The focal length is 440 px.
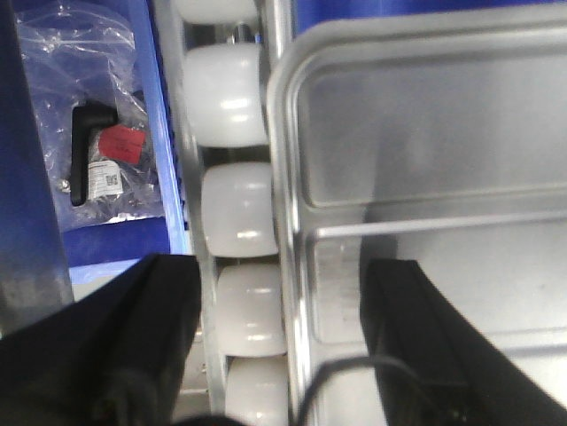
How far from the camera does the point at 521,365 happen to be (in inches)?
5.14

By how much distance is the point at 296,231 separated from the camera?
12.1 cm

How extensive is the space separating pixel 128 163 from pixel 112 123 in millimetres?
56

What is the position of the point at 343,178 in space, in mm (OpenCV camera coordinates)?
(19, -4, 117)

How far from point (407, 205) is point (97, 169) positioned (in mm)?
551

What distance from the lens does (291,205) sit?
0.390ft

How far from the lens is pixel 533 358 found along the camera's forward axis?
12.9cm

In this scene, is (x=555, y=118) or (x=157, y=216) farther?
(x=157, y=216)

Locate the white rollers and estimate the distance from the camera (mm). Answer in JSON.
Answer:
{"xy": [238, 208], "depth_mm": 123}

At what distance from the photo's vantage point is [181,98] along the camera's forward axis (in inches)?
5.15

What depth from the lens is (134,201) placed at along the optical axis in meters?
0.613

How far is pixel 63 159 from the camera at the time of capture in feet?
1.974

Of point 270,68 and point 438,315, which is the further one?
point 270,68

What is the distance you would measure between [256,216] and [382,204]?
0.035m

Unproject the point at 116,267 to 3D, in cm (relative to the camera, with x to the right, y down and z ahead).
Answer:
(-19.6, 9.4, 55.1)

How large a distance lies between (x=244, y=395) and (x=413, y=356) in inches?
3.26

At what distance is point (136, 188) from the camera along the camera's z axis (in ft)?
1.994

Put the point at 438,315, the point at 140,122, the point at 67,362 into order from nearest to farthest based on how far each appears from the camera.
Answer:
the point at 67,362, the point at 438,315, the point at 140,122
